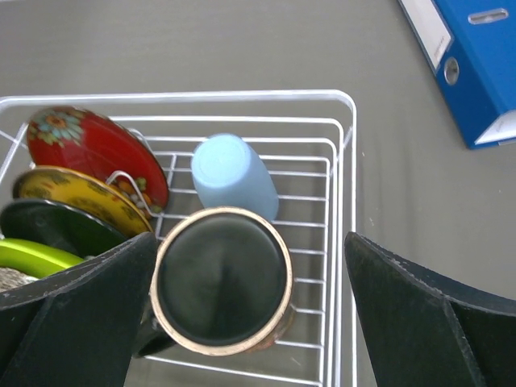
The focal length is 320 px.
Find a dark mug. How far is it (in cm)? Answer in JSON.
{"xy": [222, 284], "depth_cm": 20.9}
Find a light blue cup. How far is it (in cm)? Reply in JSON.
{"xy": [230, 175], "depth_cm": 24.7}
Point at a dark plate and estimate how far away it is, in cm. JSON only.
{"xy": [56, 225], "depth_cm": 27.1}
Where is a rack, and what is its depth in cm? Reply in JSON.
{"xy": [294, 129], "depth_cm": 40.0}
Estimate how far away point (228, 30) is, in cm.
49.0
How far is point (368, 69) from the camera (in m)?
0.419
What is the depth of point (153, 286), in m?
0.212
